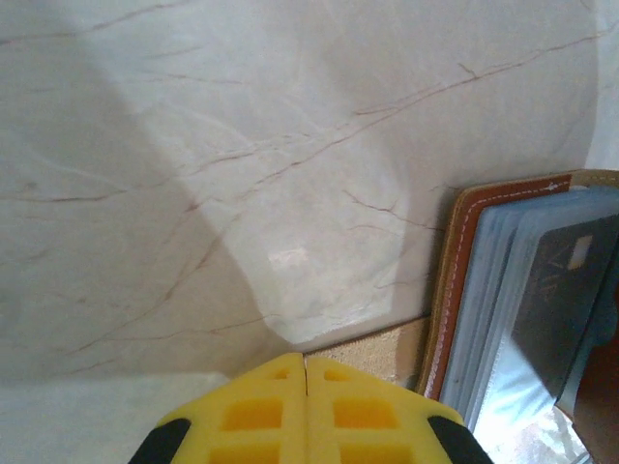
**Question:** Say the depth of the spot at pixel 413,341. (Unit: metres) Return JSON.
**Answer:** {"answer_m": 0.120}

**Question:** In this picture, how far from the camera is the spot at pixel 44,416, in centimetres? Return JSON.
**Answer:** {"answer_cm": 7.1}

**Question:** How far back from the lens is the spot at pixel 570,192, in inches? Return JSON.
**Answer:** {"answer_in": 4.8}

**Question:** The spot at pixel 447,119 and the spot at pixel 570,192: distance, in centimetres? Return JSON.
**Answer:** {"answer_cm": 5.8}

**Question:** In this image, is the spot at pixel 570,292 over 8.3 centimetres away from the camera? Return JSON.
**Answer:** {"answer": true}

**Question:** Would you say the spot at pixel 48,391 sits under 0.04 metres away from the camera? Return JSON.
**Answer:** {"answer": false}

